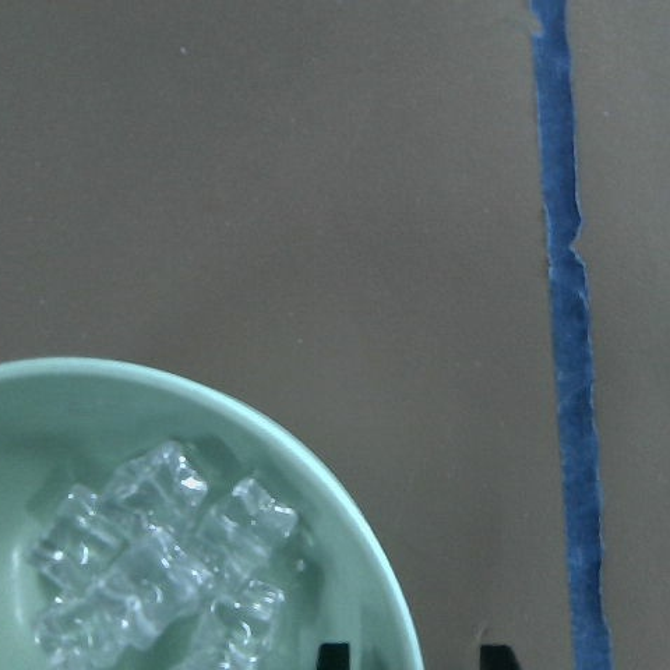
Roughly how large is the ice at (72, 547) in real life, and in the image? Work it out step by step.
Physical size ≈ 2.1 cm
Edge pixels: (49, 577), (99, 515)
Size in the image = sqrt((99 - 49)^2 + (577 - 515)^2) = 80 px
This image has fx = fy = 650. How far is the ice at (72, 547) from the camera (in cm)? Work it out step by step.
Depth = focal length * physical size / size in the image = 650 * 2.1 / 80 = 17.1 cm
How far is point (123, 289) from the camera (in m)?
0.178
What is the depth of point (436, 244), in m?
0.171
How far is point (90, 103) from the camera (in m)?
0.178
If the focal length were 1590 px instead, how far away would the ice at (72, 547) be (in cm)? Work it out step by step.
Depth = focal length * physical size / size in the image = 1590 * 2.1 / 80 = 41.7 cm
